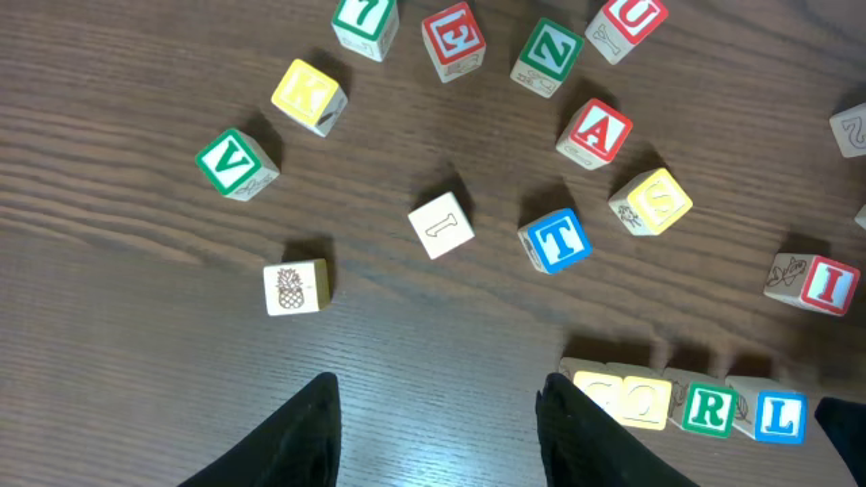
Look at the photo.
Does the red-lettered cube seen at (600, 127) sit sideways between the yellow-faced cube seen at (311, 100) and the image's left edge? no
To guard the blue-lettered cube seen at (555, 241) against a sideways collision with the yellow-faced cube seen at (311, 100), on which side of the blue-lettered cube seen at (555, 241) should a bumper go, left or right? left
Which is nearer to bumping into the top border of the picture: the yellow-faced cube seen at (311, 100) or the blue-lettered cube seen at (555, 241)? the yellow-faced cube
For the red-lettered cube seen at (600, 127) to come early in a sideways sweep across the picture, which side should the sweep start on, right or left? right
